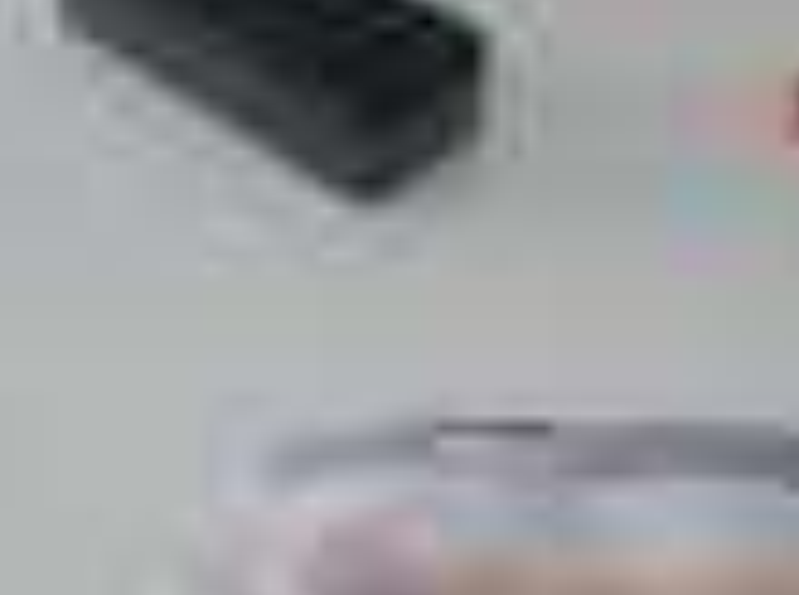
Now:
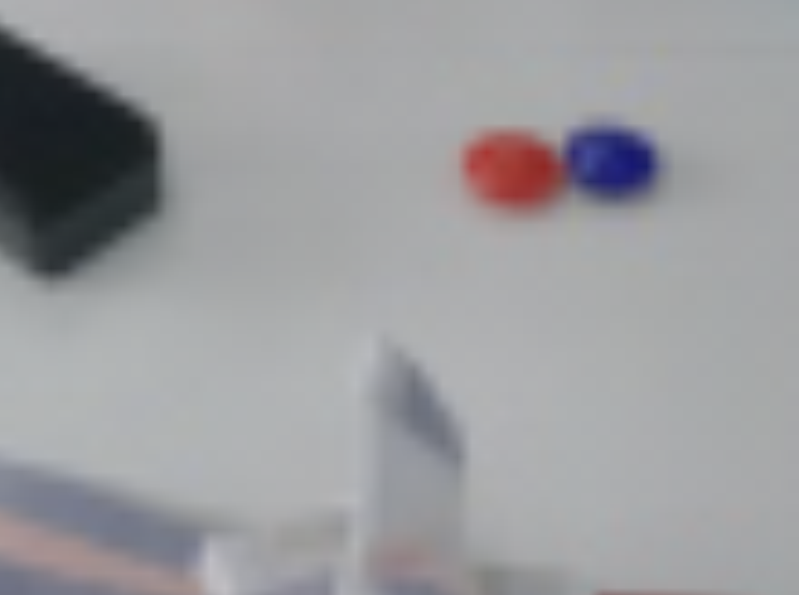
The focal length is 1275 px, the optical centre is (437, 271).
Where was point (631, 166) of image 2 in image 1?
out of view
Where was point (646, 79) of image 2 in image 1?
out of view
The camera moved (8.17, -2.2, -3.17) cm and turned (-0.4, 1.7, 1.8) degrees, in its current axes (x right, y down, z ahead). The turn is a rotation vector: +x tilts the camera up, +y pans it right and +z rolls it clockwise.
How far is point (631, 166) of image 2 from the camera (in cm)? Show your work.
In image 1: out of view, so can't triangulate
Estimated depth ≈ 40.1 cm
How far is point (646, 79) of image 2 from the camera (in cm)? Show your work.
In image 1: out of view, so can't triangulate
Estimated depth ≈ 45.5 cm
